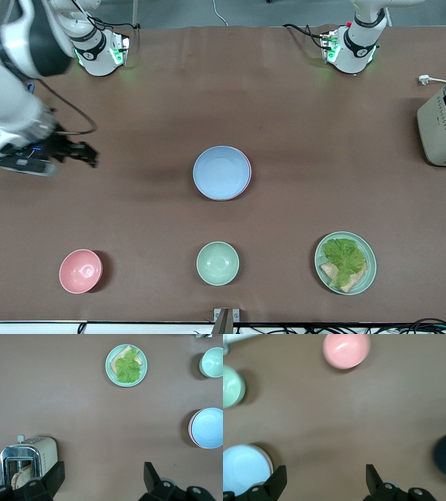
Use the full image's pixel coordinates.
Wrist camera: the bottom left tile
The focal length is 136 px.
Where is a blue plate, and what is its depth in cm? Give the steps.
Position in the image: (208, 428)
Edge pixels: (205, 408), (205, 448)
Size in pixels = 448 - 408 = 40 px
Real size ≈ 19.4 cm
Distance from the camera = focal length * real size / size in pixels = 136 * 19.4 / 40 = 66.0 cm
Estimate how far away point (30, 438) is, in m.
0.672
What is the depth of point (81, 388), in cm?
66.4
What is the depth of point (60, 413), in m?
0.669
